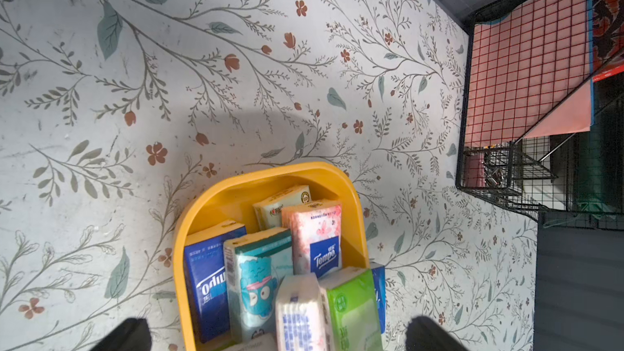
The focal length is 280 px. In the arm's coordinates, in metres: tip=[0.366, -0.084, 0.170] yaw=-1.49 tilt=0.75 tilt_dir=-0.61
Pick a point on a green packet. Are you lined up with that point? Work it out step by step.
Green packet: at (354, 343)
Where the gripper would land if it went straight down: (189, 265)
Error right in the picture ≈ 0.107 m
Error up in the picture ≈ -0.055 m
Picture right, in the arm's axes = (cos(yaw), sin(yaw)) = (cos(-1.49), sin(-1.49)) = (0.081, -0.997)
Picture up, in the arm's axes = (-sin(yaw), cos(yaw)) = (0.997, 0.081)
Move = error right × picture right + error up × picture up = 0.107 × (0.081, -0.997) + (-0.055) × (0.997, 0.081) = (-0.046, -0.111) m
Target = tip + move = (0.366, -0.084) + (-0.046, -0.111) = (0.320, -0.195) m
Length of the move = √((-0.046)² + (-0.111)²) = 0.120 m
Lined up (within 0.02 m)? 0.120 ≥ 0.02, so no
